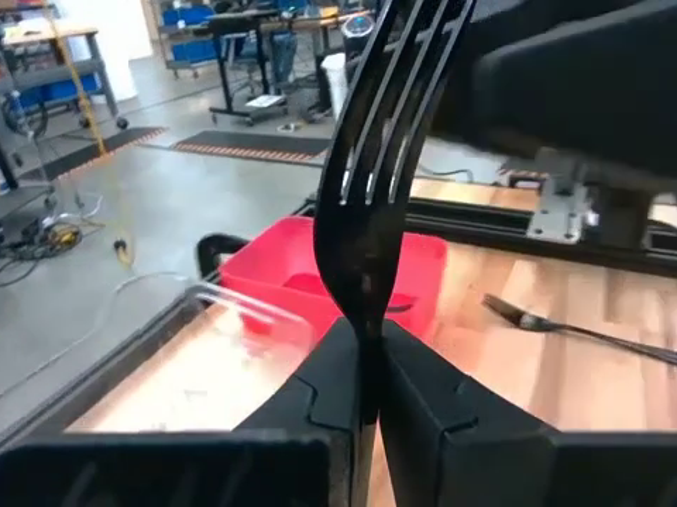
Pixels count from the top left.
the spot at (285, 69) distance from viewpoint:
4.50 m
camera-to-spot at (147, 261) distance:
2.24 m
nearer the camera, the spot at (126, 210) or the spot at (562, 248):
the spot at (562, 248)
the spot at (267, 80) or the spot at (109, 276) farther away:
the spot at (267, 80)
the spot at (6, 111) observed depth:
2.93 m
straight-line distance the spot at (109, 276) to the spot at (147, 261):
0.19 m
